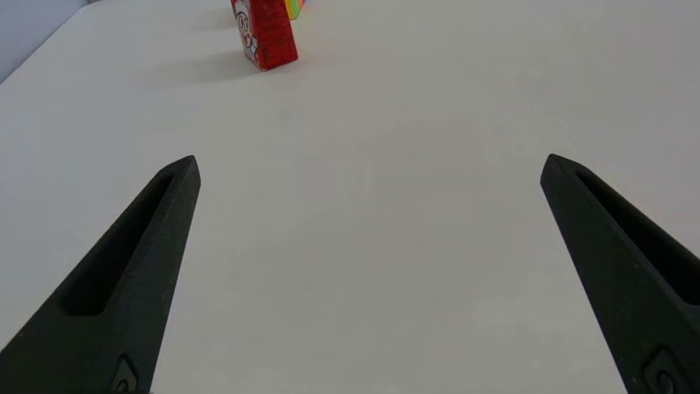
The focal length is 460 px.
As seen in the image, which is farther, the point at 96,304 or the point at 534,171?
the point at 534,171

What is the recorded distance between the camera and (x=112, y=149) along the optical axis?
31.4 cm

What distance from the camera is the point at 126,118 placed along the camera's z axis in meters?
0.344

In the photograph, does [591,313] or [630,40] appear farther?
[630,40]

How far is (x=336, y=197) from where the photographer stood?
25.4 centimetres

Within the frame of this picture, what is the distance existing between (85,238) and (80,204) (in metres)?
0.034

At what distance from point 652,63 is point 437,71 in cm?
14.8

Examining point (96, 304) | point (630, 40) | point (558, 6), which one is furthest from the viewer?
point (558, 6)

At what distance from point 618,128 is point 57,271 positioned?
0.324 metres

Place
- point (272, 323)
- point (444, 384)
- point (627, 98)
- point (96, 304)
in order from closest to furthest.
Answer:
point (96, 304) → point (444, 384) → point (272, 323) → point (627, 98)

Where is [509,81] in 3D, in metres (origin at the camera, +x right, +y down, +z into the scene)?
(0.112, -0.081, 0.322)

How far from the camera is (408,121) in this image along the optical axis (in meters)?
0.300

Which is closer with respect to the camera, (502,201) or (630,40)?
(502,201)

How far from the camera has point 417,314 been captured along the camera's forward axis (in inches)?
7.67

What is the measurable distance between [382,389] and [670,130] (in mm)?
225

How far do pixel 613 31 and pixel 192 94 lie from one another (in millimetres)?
338

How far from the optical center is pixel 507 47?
1.178 feet

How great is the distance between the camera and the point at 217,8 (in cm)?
50.2

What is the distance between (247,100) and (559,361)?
0.880ft

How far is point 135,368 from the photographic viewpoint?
3.04 inches

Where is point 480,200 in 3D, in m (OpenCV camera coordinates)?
(0.068, 0.002, 0.241)

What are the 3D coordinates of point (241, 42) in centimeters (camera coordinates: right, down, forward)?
(-10.2, -14.5, 42.4)

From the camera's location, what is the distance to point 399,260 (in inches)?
8.54
